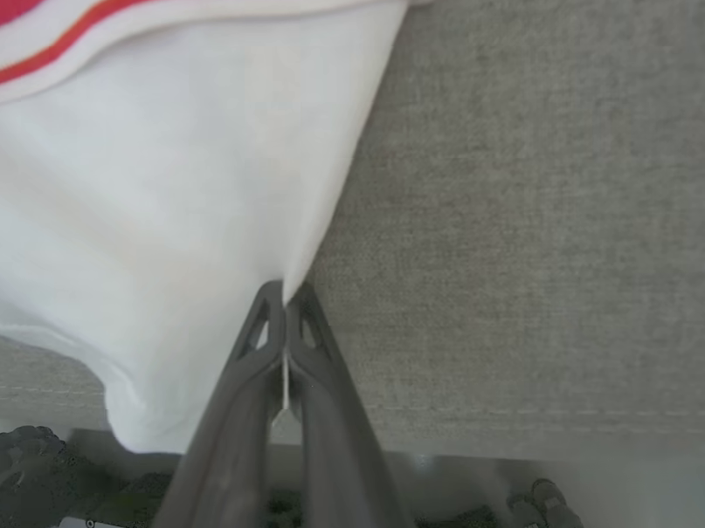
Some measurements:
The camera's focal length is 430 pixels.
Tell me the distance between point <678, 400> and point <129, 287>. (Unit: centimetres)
12.7
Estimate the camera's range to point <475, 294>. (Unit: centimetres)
9.6
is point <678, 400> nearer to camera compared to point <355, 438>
No.
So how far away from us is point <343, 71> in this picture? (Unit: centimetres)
7.8
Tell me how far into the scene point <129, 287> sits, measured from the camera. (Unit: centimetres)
9.7
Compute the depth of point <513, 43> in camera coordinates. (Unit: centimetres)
7.8
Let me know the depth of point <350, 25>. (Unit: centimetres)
7.6
